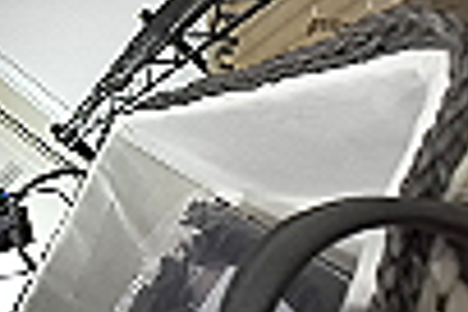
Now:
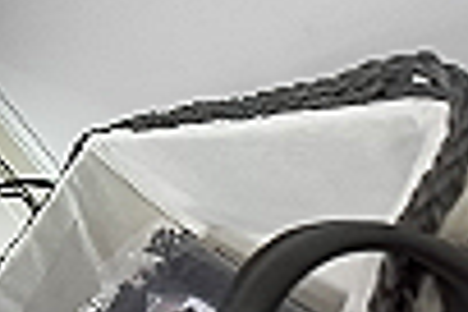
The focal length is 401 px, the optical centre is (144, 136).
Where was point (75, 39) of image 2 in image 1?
out of view
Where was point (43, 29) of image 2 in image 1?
out of view
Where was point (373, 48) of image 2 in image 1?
out of view
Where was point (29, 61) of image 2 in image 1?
out of view
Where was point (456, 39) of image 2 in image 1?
out of view
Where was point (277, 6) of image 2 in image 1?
out of view
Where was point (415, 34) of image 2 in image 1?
out of view
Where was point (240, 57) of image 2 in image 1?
out of view
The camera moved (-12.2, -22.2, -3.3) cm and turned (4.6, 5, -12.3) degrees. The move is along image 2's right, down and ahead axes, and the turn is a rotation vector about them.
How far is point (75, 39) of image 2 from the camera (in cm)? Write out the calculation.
In image 1: out of view, so can't triangulate
Depth by eye ≈ 99.7 cm
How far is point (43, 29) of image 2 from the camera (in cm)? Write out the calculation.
In image 1: out of view, so can't triangulate
Depth by eye ≈ 107.6 cm
